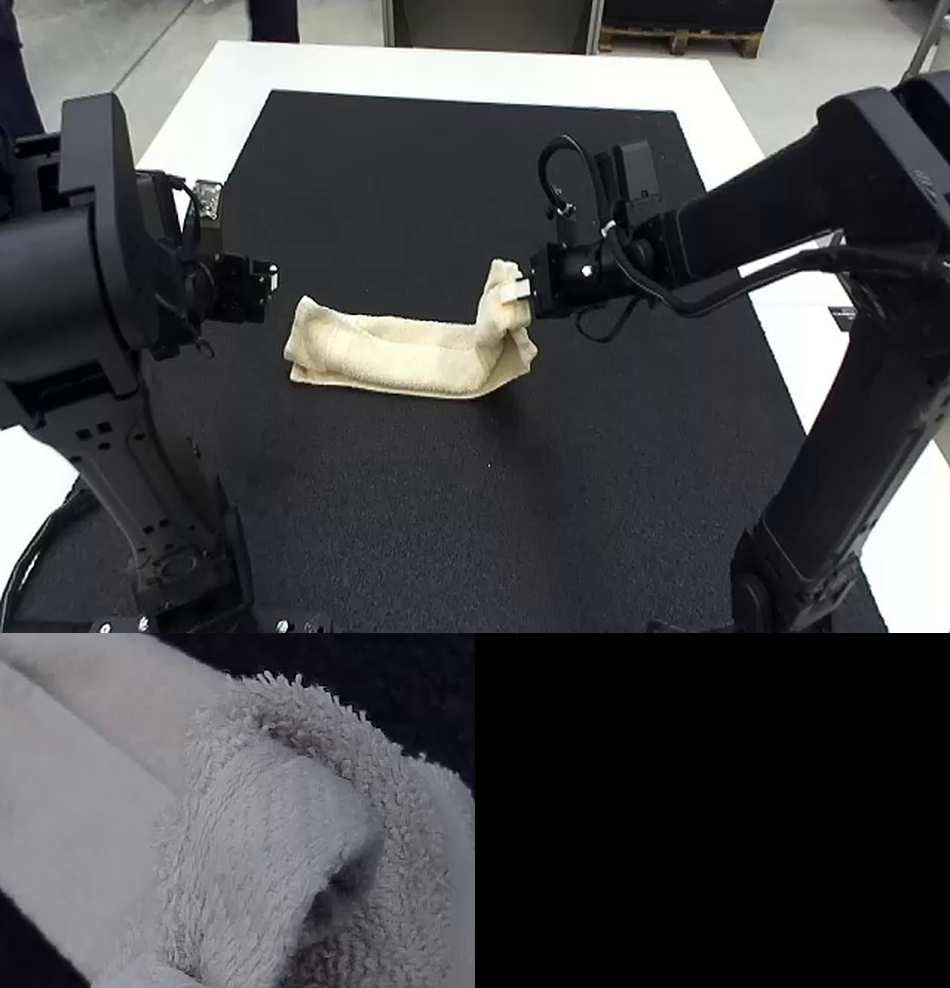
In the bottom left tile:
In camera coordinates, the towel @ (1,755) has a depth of 28.7 cm.
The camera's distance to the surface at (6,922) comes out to 28.2 cm.
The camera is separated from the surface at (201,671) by 27.6 cm.
